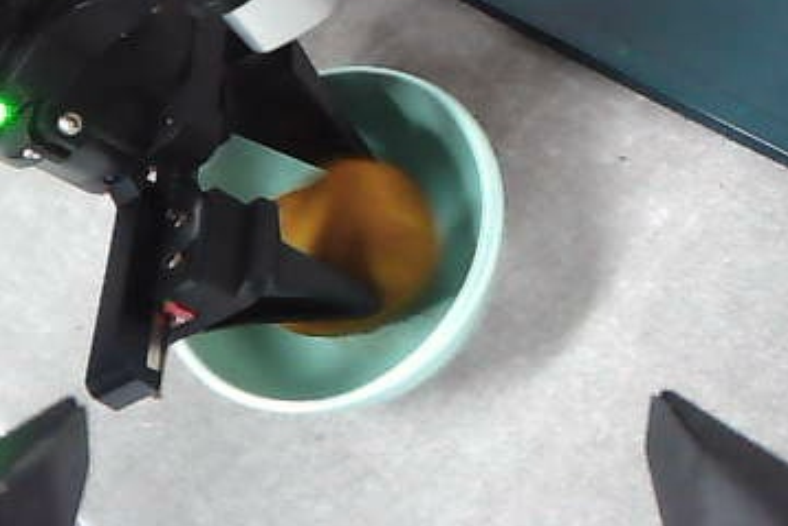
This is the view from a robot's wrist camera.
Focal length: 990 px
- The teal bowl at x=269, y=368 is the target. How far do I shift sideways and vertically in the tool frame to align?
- Left 3.3 centimetres, down 10.0 centimetres.
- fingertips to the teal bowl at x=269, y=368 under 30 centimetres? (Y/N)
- Y.
